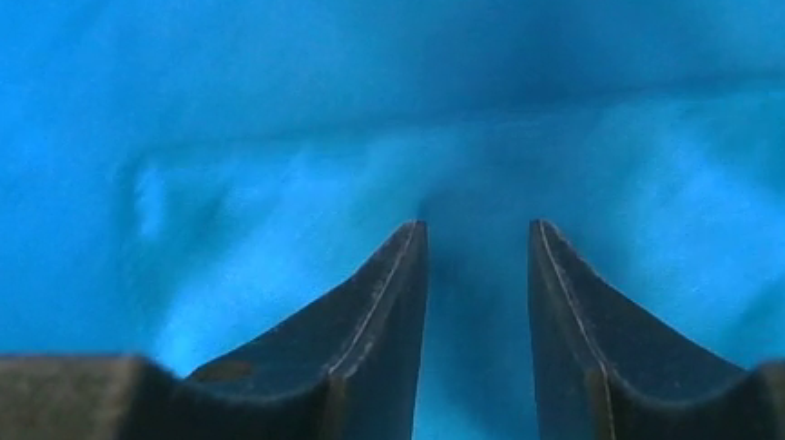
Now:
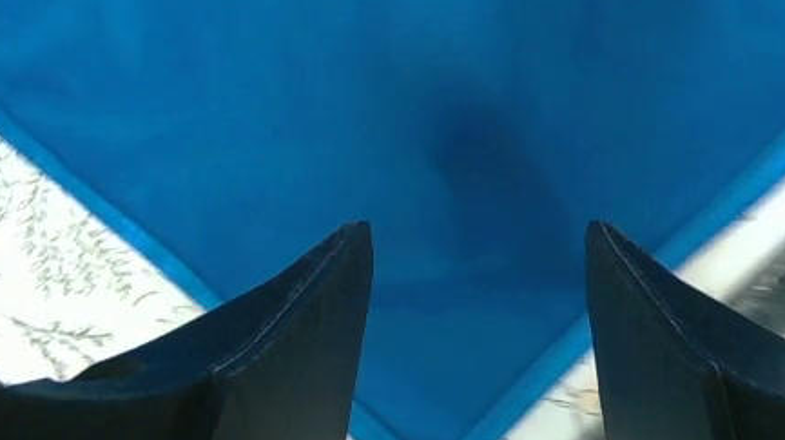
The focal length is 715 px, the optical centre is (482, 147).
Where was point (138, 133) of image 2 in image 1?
out of view
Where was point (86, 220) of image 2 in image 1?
out of view
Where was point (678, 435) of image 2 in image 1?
on the gripper
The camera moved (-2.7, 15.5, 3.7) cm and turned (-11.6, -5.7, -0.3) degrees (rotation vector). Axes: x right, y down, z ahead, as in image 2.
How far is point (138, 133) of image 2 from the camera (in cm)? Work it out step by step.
Match in image 1: out of view, so can't triangulate
Depth ≈ 20.6 cm
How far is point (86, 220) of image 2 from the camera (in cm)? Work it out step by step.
Match in image 1: out of view, so can't triangulate
Depth ≈ 22.1 cm
